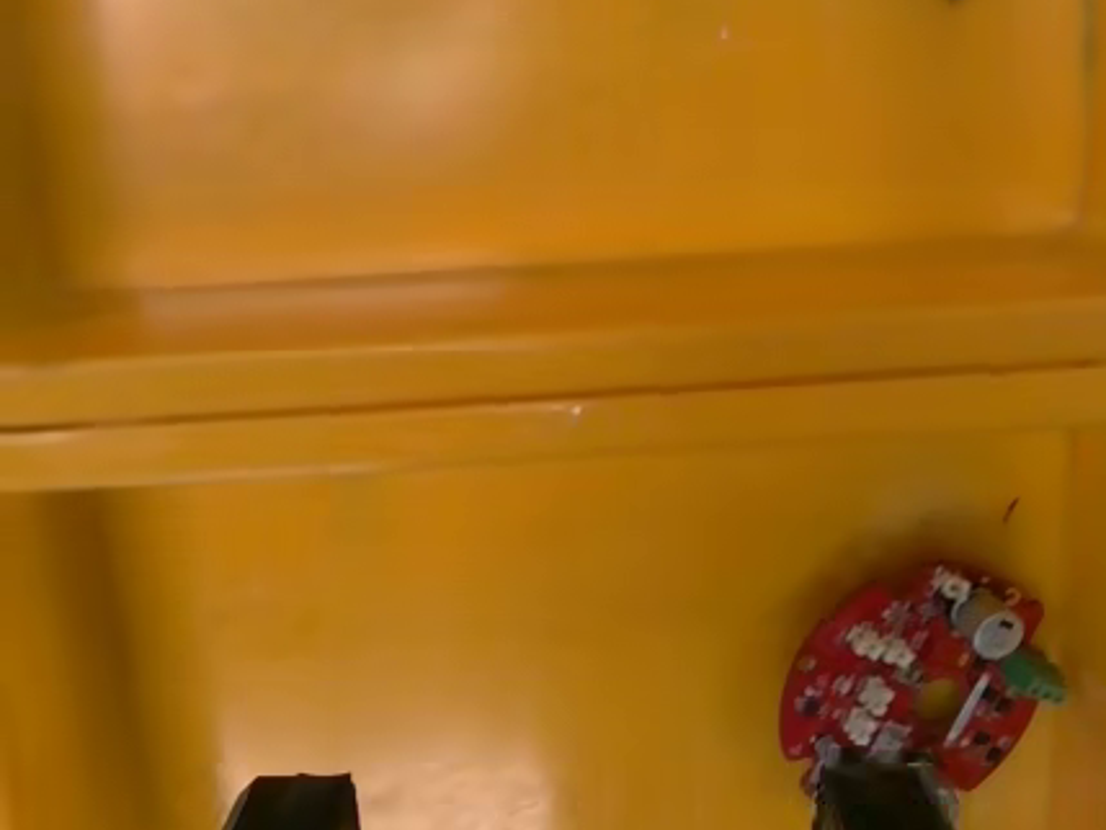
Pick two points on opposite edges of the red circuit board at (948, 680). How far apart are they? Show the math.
Real size ≈ 8.8 cm
Edges: (785, 680), (1063, 680)
Size in the image = 1063 − 785 = 278 px
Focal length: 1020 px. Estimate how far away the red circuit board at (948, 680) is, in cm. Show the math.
Depth = focal length × real size / size in the image = 1020 × 8.8 / 278 = 32.3 cm
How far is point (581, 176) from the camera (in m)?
0.290
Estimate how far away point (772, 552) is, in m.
0.318
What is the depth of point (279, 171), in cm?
28.6
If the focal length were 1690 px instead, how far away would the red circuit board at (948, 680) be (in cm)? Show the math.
Depth = focal length × real size / size in the image = 1690 × 8.8 / 278 = 53.5 cm
